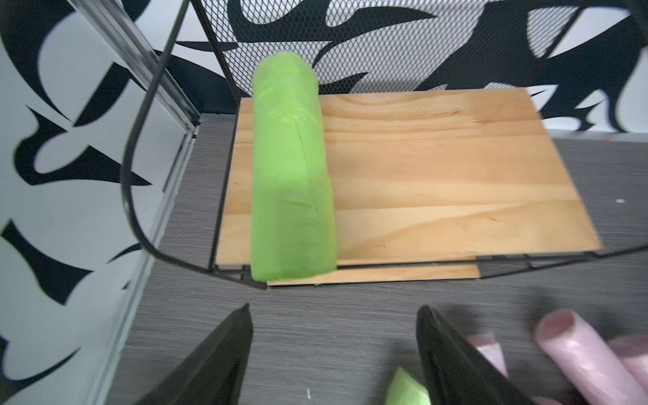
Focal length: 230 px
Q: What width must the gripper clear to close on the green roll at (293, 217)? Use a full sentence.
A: From the image, the width of the green roll at (293, 217) is estimated at 1.8 inches.
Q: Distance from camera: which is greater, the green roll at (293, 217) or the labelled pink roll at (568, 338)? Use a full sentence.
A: Of the green roll at (293, 217) and the labelled pink roll at (568, 338), the camera is farther from the labelled pink roll.
